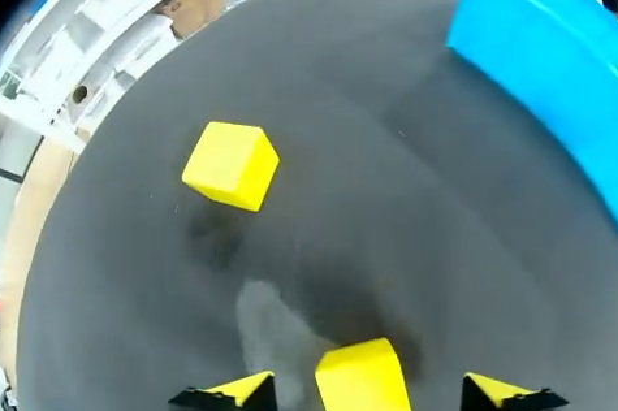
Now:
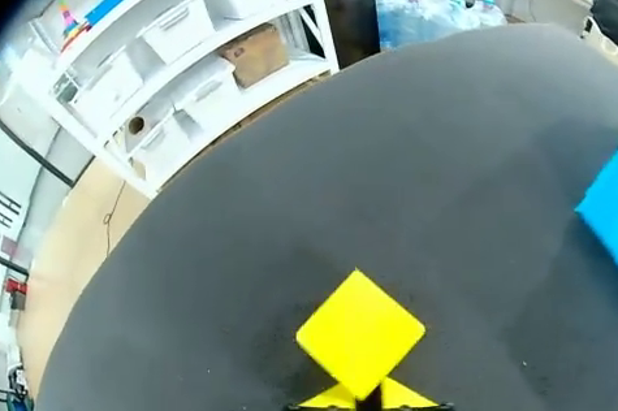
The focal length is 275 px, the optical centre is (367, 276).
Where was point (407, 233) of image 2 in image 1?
[299, 68]
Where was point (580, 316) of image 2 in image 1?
[456, 111]
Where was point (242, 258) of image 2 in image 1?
[181, 112]
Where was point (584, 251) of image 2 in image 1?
[457, 72]
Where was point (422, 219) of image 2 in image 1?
[310, 60]
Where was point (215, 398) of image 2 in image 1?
[154, 216]
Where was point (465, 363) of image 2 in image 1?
[344, 137]
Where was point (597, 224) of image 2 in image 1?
[465, 51]
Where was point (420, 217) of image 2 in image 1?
[309, 59]
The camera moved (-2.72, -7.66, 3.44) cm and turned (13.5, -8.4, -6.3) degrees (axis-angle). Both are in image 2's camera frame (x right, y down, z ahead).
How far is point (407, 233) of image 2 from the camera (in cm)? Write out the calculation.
Same point in image 1: (299, 68)
Lens distortion: too large to triangulate
Estimated depth ≈ 12.6 cm
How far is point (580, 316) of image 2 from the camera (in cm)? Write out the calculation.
Same point in image 1: (456, 111)
Lens distortion: too large to triangulate
Estimated depth ≈ 10.6 cm
